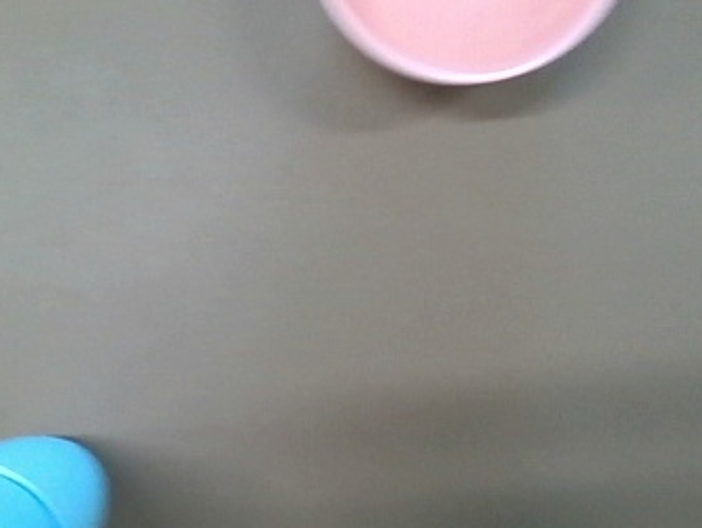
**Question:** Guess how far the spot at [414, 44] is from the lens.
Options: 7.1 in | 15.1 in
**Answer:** 15.1 in

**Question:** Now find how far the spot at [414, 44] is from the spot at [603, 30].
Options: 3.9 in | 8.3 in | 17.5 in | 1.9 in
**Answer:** 3.9 in

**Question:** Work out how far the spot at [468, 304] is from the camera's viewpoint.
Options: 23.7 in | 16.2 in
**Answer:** 16.2 in

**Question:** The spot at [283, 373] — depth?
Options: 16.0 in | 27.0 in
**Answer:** 16.0 in

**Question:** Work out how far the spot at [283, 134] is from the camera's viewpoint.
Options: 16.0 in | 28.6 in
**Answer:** 16.0 in

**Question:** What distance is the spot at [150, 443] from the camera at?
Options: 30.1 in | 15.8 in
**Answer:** 15.8 in

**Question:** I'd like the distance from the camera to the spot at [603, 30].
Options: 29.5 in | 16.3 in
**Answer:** 16.3 in

